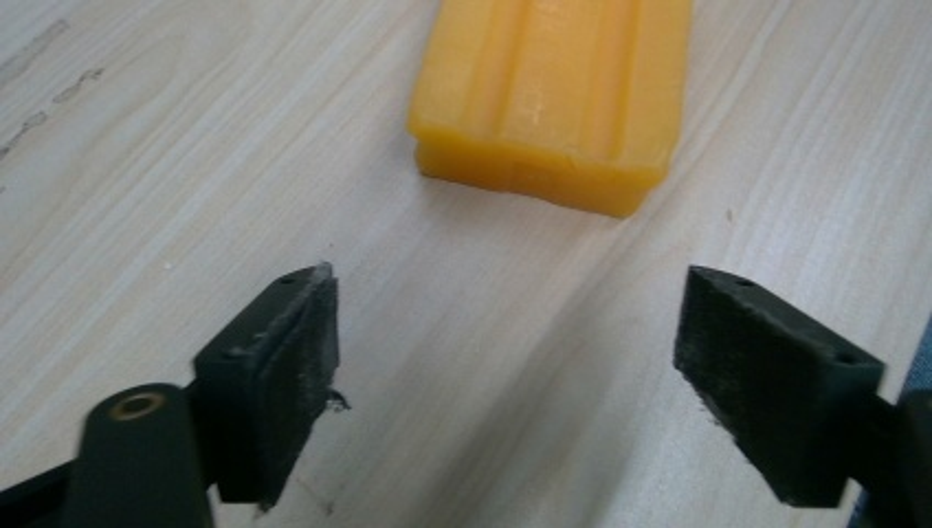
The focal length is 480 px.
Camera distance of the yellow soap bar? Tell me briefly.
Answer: I'd estimate 12.8 cm.
